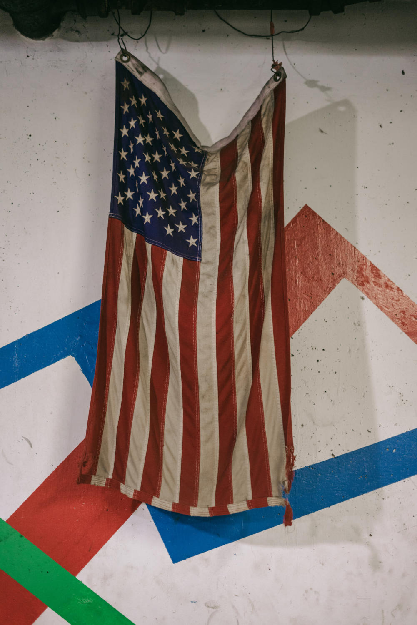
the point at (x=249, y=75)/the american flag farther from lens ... The point at (x=249, y=75)
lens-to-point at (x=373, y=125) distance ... 196 cm
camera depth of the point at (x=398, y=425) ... 187 cm
